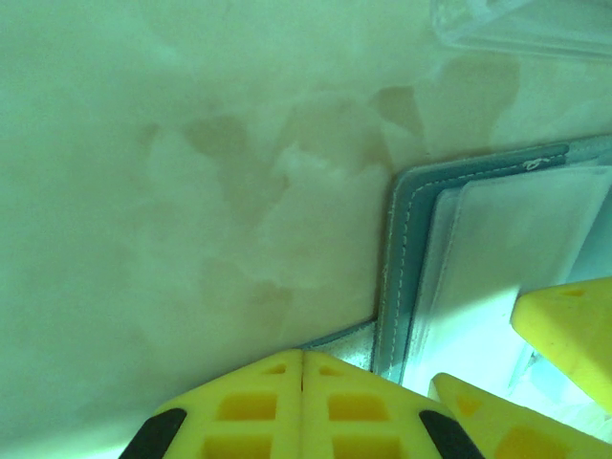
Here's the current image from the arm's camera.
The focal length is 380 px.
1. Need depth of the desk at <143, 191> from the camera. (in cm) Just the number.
6.1
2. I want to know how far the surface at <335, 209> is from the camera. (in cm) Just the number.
7.9
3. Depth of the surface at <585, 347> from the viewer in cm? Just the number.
10.3
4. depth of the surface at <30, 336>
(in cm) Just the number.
6.3
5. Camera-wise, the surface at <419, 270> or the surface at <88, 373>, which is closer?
surface at <88, 373>
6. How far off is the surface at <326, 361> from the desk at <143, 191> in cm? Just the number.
5.3
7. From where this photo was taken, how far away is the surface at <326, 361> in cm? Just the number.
8.4
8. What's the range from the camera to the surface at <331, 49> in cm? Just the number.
6.4
